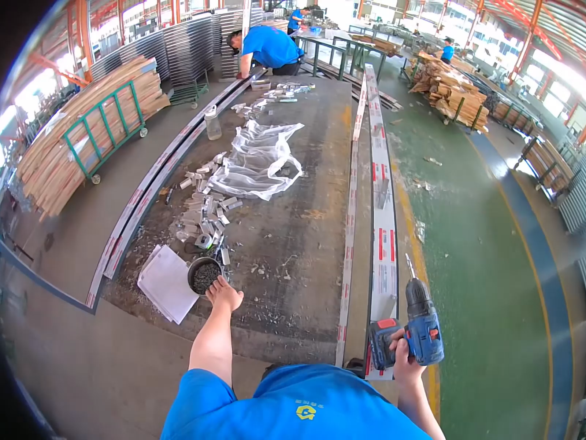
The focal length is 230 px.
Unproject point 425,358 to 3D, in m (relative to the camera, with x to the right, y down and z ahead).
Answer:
(0.195, 0.213, 0.251)

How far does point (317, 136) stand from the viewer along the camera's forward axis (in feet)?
4.565

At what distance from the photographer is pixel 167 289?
2.701ft

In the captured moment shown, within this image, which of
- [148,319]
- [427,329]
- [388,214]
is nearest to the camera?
[427,329]

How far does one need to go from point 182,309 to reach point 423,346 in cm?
84.7

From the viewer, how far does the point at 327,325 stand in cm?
73.1

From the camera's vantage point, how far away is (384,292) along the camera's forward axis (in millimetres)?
531

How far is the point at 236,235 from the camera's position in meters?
0.966

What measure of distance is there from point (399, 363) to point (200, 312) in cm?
73.0

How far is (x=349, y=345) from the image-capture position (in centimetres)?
141.2

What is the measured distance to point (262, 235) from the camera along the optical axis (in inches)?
37.90

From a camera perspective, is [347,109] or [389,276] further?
[347,109]

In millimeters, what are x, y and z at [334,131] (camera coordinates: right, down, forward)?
(268, -607, 1432)

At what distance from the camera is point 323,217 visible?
1010 millimetres

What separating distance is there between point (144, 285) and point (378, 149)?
47.48 inches

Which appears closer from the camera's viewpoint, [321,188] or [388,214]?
[388,214]

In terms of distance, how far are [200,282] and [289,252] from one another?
1.258 feet

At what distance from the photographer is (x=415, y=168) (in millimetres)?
2622

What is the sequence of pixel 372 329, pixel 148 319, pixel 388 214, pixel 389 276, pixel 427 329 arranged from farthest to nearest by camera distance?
pixel 148 319 > pixel 388 214 > pixel 389 276 > pixel 372 329 > pixel 427 329

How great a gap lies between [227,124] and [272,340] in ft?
4.907

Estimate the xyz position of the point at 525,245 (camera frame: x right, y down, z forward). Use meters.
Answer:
(3.767, 0.372, 2.165)

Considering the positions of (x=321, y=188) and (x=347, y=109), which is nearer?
(x=321, y=188)

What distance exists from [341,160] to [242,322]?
3.261 ft
